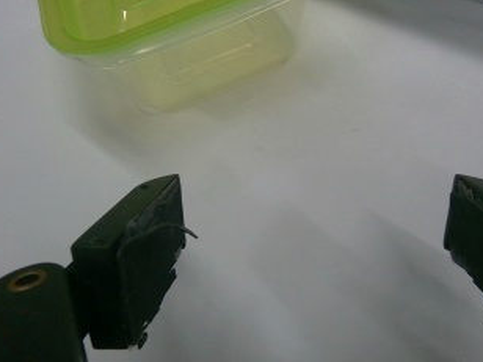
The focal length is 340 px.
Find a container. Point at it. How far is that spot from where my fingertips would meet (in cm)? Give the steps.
Where the fingertips would meet: at (311, 193), depth ≈ 11.2 cm
Container: at (177, 38), depth ≈ 12.0 cm
Forward = object depth − fingertip depth = 12.0 − 11.2 = 0.8 cm
Right of the fingertips ≈ -4.7 cm
Down from the fingertips ≈ -5.4 cm
Straight-line distance = √(forward² + right² + down²) = √(0.8² + (-4.7)² + (-5.4)²) = 7.2 cm
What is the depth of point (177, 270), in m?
0.126
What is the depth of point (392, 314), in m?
0.112
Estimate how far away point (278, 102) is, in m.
0.158
